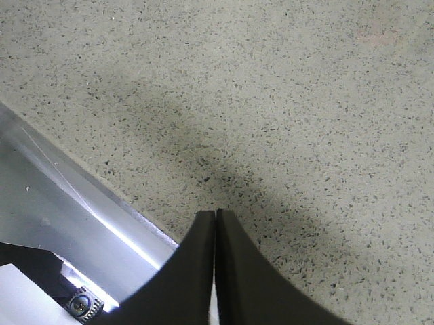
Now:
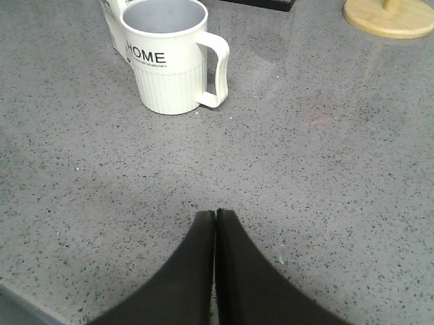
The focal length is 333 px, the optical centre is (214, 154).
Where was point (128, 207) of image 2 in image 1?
[166, 71]
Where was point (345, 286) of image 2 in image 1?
[386, 199]
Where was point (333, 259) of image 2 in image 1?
[380, 171]
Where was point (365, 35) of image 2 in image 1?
out of view
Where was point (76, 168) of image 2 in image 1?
[113, 17]
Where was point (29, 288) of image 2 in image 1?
[54, 131]
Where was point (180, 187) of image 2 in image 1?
[226, 62]
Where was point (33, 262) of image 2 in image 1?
[60, 105]
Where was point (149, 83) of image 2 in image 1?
out of view
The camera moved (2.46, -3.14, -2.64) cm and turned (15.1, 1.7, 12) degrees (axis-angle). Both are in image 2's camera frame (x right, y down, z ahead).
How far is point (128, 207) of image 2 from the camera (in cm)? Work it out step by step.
Match in image 1: (166, 71)
Lens distortion: small
Without the rotation = (166, 71) rotated by (-15.1, -1.7, -12) degrees = (150, 172)
Parallax in y = 172 − 207 = -35 px
Pixels from centre = 172 − 154 = 18 px
Depth = (focal length × move down − pixels from centre × move ahead) / parallax = (333 × (-3.14) − 18 × (-2.64)) / (-35) = (-1045.62 − (-47.52)) / (-35) = -998.1 / (-35) = 28.5 cm
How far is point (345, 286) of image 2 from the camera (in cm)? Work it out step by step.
Match in image 1: (386, 199)
Lens distortion: small
Without the rotation = (386, 199) rotated by (-15.1, -1.7, -12) degrees = (398, 253)
Parallax in x = 398 − 345 = 53 px
Pixels from centre = 398 − 214 = 184 px
Depth = (focal length × move right − pixels from centre × move ahead) / parallax = (333 × 2.46 − 184 × (-2.64)) / 53 = (819.18 − (-485.76)) / 53 = 1304.94 / 53 = 24.6 cm
